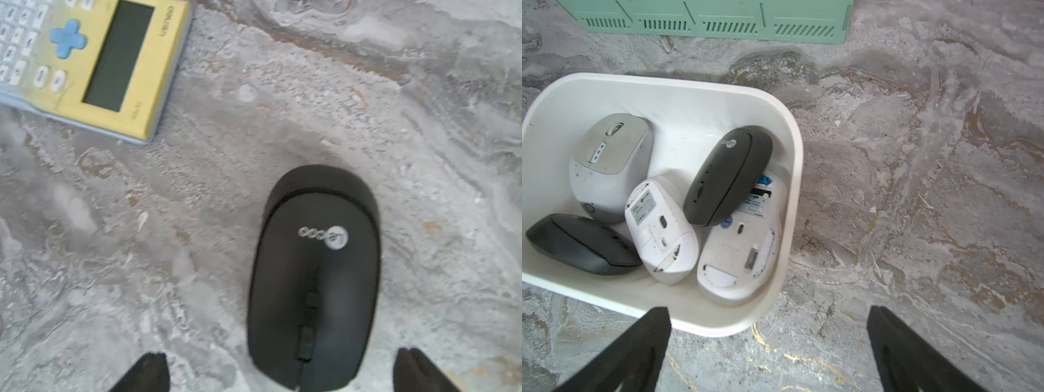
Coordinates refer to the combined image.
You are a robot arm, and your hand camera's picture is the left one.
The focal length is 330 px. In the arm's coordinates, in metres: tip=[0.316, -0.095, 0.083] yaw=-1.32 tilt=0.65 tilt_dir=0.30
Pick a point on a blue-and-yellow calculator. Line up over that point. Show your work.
Blue-and-yellow calculator: pixel (38, 39)
Where the gripper would land: (285, 321)
Error right in the image ~ -0.137 m
Error up in the image ~ 0.135 m
Image right, in the arm's axes = (cos(yaw), sin(yaw)) = (cos(-1.32), sin(-1.32)) = (0.248, -0.969)
Image up, in the arm's axes = (-sin(yaw), cos(yaw)) = (0.969, 0.248)
Move = error right * image right + error up * image up = -0.137 * (0.248, -0.969) + 0.135 * (0.969, 0.248) = (0.097, 0.166) m
Goal = tip + move = (0.316, -0.095) + (0.097, 0.166) = (0.413, 0.071) m
Length of the move = sqrt(0.097**2 + 0.166**2) = 0.192 m
Lined up to begin with (within 0.02 m)? 0.192 >= 0.02, so no
